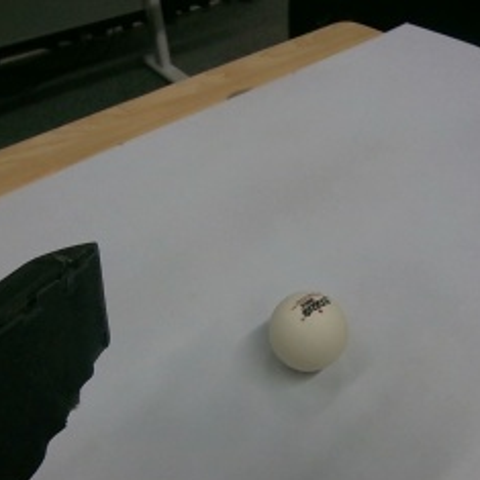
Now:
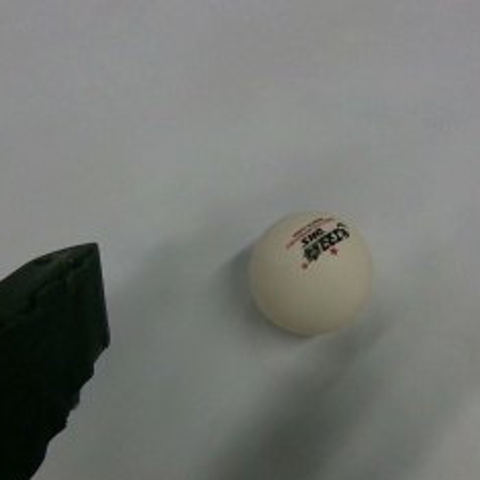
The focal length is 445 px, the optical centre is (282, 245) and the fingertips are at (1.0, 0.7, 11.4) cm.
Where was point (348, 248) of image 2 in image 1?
[329, 310]
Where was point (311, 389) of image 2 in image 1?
[308, 411]
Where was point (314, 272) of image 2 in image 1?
[308, 323]
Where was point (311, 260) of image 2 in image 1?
[306, 316]
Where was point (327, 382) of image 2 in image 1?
[321, 407]
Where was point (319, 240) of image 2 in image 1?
[311, 304]
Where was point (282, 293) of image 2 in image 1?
[289, 337]
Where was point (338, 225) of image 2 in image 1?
[323, 297]
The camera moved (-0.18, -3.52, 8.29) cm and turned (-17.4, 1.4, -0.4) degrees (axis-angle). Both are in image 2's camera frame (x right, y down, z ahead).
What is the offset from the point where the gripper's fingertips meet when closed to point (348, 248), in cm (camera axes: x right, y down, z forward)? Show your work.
In image 1: (329, 310)
Lens distortion: small
Corrected for the turn = (329, 310) rotated by (17.4, -1.4, 0.4) degrees = (318, 174)
Disparity in y = 174 - 248 = -74 px
Pixels from centre = 174 - 245 = -71 px
Depth = (focal length * move down - pixels from centre * move ahead) / disparity = (445 * (-3.52) - (-71) * 8.29) / (-74) = (-1566.4 - (-588.59)) / (-74) = -977.81 / (-74) = 13.2 cm
Right of the camera = (x - centre x) * depth / focal length = (348 - 282) * 13.2 / 445 = 2.0 cm
Down from the camera = (y - centre y) * depth / focal length = (248 - 245) * 13.2 / 445 = 0.1 cm
From the fingertips = (right, down, depth) - fingertips = (2.0, 0.1, 13.2) - (1.0, 0.7, 11.4) = (1.0, -0.6, 1.8) cm
Between the fingers? no
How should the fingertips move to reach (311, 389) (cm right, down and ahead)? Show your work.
In image 1: (308, 411)
Lens distortion: small
Corrected for the turn = (308, 411) rotated by (17.4, -1.4, 0.4) degrees = (295, 269)
Disparity in y = 269 - 389 = -120 px
Pixels from centre = 269 - 245 = 24 px
Depth = (focal length * move down - pixels from centre * move ahead) / disparity = (445 * (-3.52) - 24 * 8.29) / (-120) = (-1566.4 - 198.96) / (-120) = -1765.36 / (-120) = 14.7 cm
Right of the camera = (x - centre x) * depth / focal length = (311 - 282) * 14.7 / 445 = 1.0 cm
Down from the camera = (y - centre y) * depth / focal length = (389 - 245) * 14.7 / 445 = 4.8 cm
From the fingertips = (right, down, depth) - fingertips = (1.0, 4.8, 14.7) - (1.0, 0.7, 11.4) = (0.0, 4.1, 3.3) cm
Between the fingers? no
